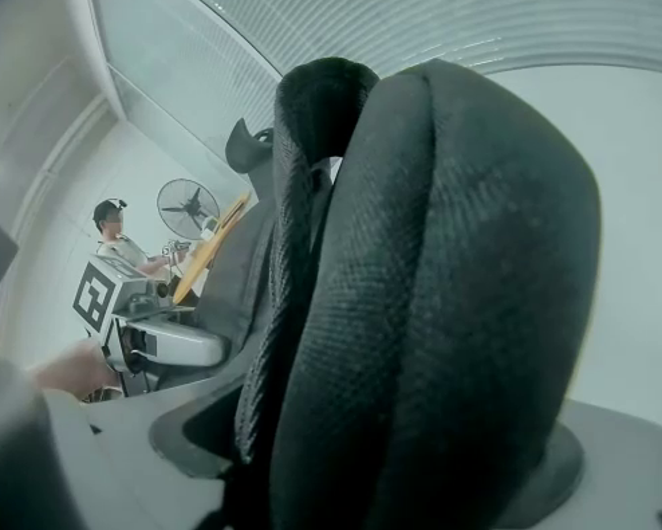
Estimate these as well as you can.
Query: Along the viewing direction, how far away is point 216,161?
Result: approx. 1.50 metres
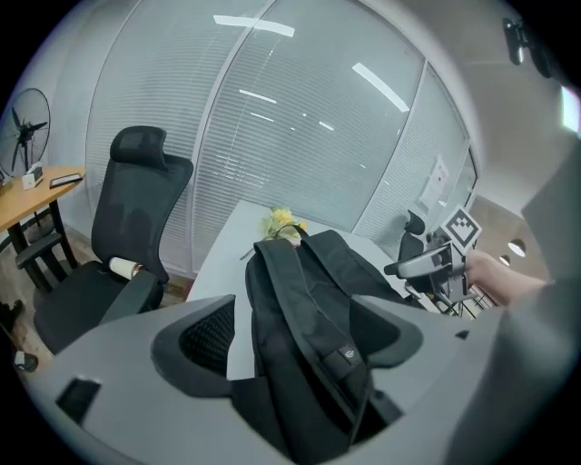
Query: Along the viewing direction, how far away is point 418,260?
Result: approx. 0.17 metres
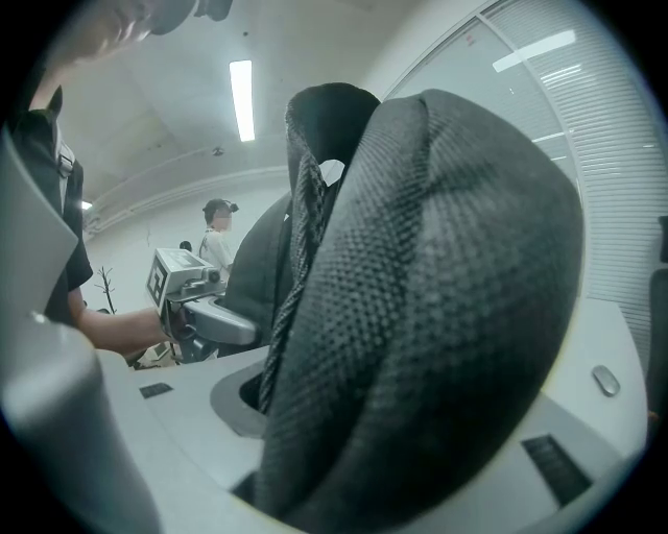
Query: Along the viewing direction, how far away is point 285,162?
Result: approx. 2.62 metres
